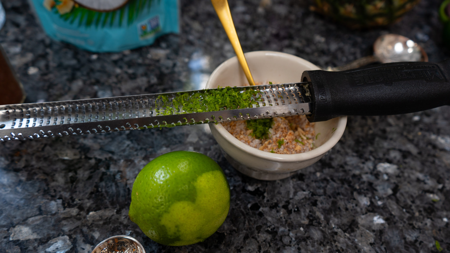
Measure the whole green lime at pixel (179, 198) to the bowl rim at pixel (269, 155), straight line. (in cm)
6.0
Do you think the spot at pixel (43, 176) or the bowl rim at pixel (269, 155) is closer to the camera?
bowl rim at pixel (269, 155)
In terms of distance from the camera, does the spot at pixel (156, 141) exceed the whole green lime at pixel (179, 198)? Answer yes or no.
Yes.
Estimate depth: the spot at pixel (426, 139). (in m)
0.285
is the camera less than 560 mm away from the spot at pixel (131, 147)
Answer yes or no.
Yes.
